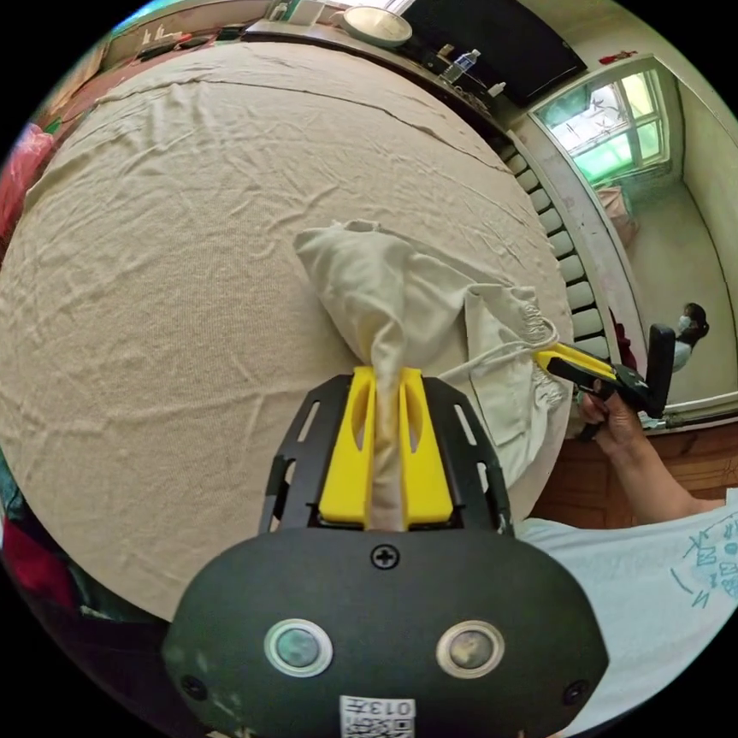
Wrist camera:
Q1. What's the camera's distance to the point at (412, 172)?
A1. 32 centimeters.

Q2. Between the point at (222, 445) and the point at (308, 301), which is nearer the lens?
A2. The point at (222, 445).

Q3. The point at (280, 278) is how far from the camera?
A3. 20 centimeters.

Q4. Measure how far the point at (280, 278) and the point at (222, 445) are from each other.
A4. 14 centimeters.

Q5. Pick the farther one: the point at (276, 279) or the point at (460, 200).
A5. The point at (460, 200).

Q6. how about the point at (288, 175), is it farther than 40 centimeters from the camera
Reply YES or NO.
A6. NO.

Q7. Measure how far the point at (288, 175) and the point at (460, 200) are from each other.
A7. 32 centimeters.

